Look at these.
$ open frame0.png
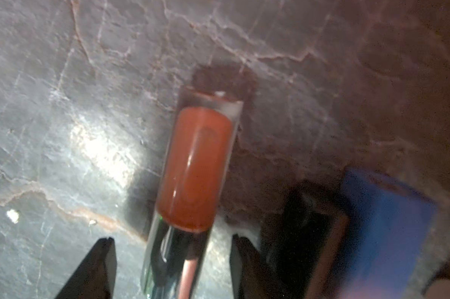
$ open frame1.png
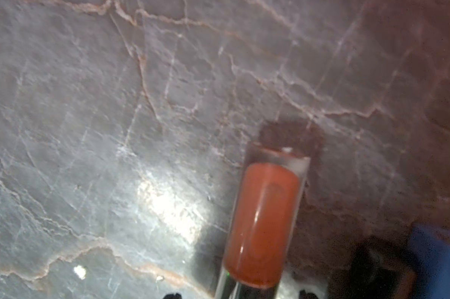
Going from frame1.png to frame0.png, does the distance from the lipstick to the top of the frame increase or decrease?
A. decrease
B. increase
A
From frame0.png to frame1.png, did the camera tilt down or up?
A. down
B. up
B
